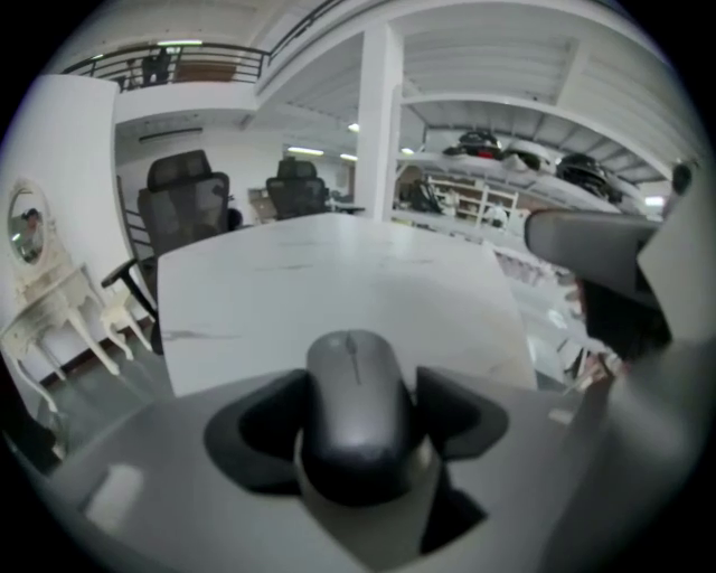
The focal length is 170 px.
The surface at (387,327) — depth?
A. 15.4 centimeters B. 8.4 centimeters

A

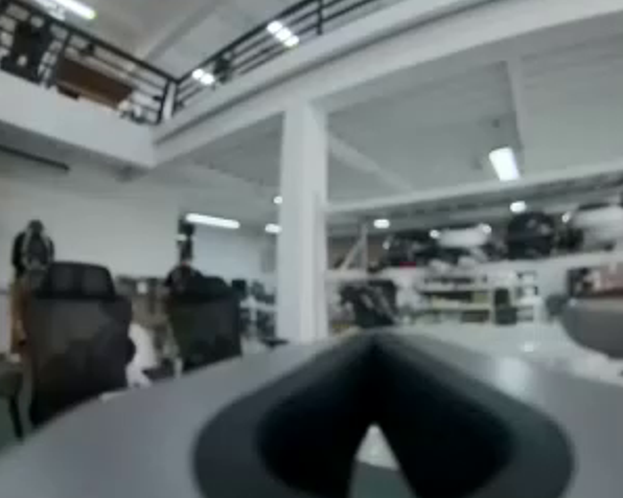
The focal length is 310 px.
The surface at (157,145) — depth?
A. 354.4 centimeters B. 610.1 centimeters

A

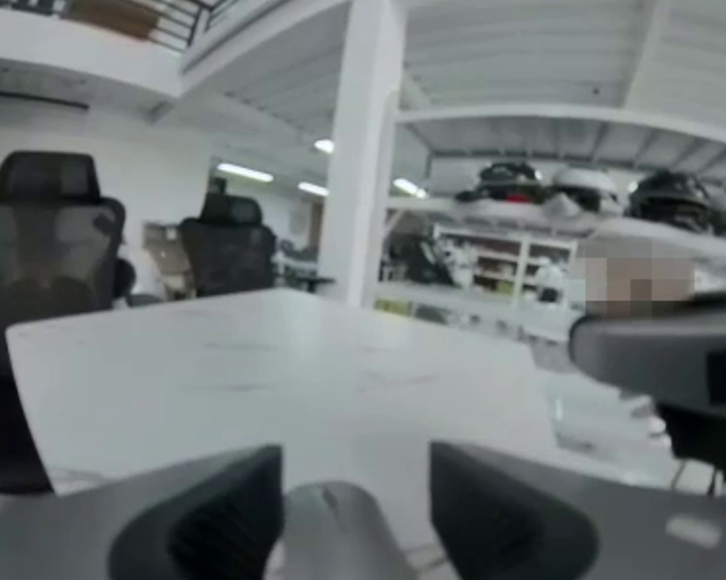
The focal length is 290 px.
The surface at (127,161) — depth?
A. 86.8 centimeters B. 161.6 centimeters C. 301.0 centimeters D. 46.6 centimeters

C

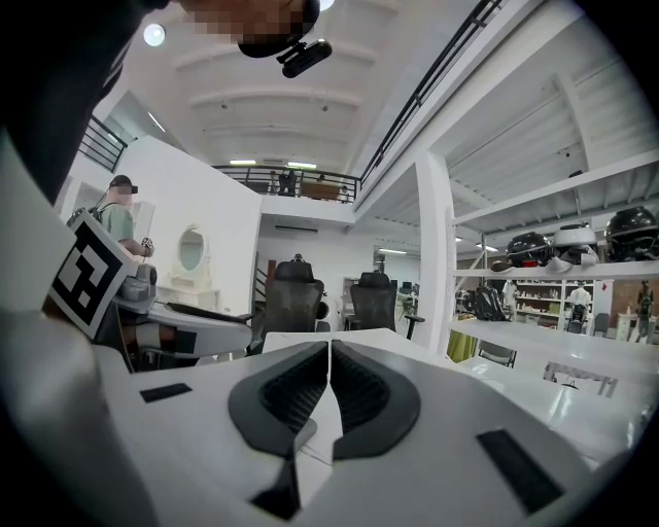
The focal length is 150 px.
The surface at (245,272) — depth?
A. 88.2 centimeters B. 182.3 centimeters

B

